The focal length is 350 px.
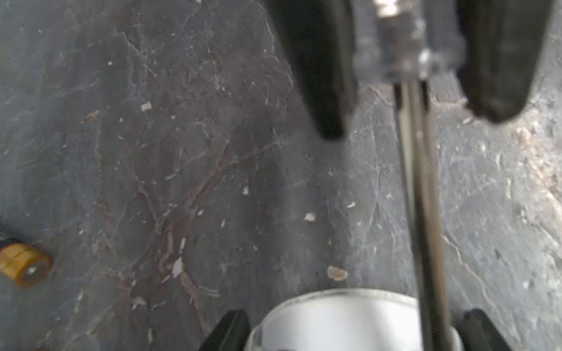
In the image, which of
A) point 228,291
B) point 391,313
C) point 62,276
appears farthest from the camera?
point 62,276

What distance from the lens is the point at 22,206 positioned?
162 mm

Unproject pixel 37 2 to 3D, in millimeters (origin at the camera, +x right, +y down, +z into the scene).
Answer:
(-121, -84, 201)

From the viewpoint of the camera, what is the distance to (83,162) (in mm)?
159

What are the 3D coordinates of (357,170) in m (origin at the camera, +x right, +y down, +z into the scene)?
(0.027, -0.002, 0.119)

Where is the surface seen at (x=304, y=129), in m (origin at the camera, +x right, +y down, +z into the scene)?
(0.010, -0.016, 0.130)

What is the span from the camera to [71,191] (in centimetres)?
15.7

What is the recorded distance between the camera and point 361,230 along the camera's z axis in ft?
0.372

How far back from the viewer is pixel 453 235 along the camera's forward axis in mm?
103

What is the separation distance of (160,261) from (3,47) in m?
0.141

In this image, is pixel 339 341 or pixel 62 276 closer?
pixel 339 341

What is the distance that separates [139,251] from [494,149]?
0.414ft

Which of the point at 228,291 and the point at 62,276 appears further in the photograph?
the point at 62,276

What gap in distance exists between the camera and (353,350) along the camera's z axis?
90 millimetres

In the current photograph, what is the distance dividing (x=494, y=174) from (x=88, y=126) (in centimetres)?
16.0

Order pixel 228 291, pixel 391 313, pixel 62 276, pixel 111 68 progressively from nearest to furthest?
pixel 391 313 < pixel 228 291 < pixel 62 276 < pixel 111 68

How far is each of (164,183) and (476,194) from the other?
0.366ft

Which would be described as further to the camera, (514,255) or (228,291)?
(228,291)

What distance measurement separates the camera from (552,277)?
91 millimetres

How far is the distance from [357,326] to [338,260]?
2.4cm

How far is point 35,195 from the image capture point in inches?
6.36

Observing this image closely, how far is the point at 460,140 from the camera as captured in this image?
0.109 meters

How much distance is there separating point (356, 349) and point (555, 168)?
3.12 inches
